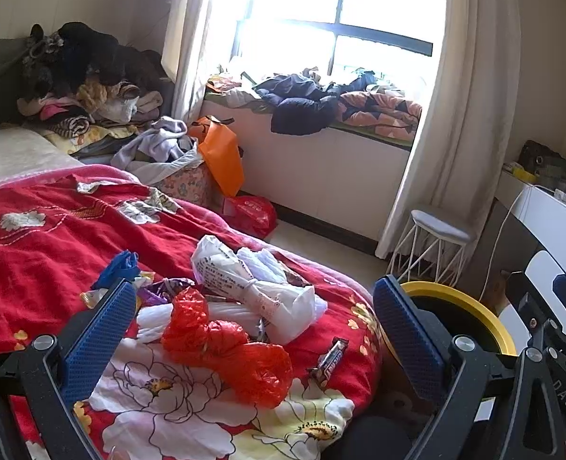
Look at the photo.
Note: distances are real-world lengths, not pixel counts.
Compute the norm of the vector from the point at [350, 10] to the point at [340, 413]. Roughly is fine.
252 cm
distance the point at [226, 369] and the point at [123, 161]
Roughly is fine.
143 cm
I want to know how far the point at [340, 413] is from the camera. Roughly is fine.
26 cm
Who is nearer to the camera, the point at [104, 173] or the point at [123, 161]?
The point at [104, 173]
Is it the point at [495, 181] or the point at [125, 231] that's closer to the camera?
The point at [125, 231]
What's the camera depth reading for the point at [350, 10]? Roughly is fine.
180 cm
